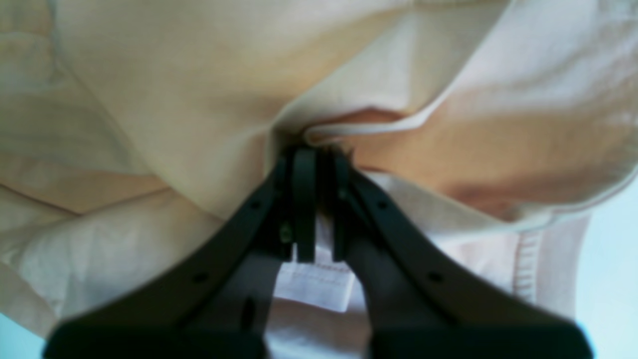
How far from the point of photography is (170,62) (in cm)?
12.8

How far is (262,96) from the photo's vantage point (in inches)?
4.99

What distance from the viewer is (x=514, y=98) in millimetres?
121

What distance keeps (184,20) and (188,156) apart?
2.54 inches

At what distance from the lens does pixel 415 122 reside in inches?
4.87

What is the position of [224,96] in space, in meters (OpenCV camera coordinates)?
(-0.044, -0.039, 0.127)

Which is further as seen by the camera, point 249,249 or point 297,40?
point 297,40

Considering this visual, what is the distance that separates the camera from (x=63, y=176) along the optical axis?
148 mm

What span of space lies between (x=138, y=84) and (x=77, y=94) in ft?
0.118

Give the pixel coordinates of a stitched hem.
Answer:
(314, 279)

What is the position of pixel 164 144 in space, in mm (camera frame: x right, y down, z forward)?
(-76, -17, 134)

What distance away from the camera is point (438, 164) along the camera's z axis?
13.0cm

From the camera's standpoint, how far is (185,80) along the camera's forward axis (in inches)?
4.97

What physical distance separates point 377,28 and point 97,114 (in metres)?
0.142

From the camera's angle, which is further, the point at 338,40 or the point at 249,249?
the point at 338,40

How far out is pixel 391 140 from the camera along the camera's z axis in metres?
0.129
